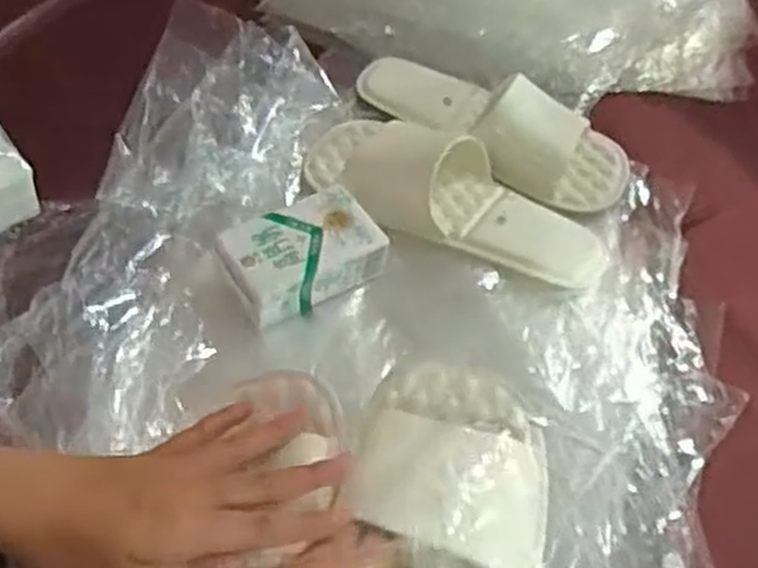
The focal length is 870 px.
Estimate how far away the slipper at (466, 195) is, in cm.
66.7
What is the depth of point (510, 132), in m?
0.692
